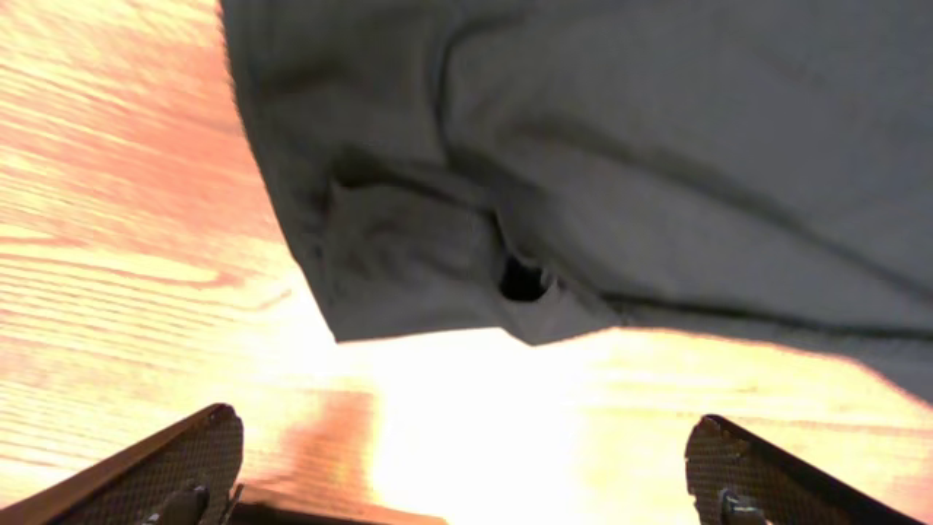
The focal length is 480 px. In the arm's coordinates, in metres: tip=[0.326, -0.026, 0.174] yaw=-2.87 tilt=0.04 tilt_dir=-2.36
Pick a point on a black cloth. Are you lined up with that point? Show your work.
Black cloth: at (561, 168)
Where the gripper would land: (457, 184)
Error right in the image ≈ 0.057 m
Error up in the image ≈ 0.009 m
Image right, in the arm's axes = (cos(yaw), sin(yaw)) = (cos(-2.87), sin(-2.87)) = (-0.963, -0.268)
Image up, in the arm's axes = (-sin(yaw), cos(yaw)) = (0.268, -0.963)
Move = error right × image right + error up × image up = 0.057 × (-0.963, -0.268) + 0.009 × (0.268, -0.963) = (-0.052, -0.024) m
Goal = tip + move = (0.326, -0.026) + (-0.052, -0.024) = (0.274, -0.050) m
Length of the move = √((-0.052)² + (-0.024)²) = 0.057 m
Lined up (within 0.02 m)? 0.057 ≥ 0.02, so no
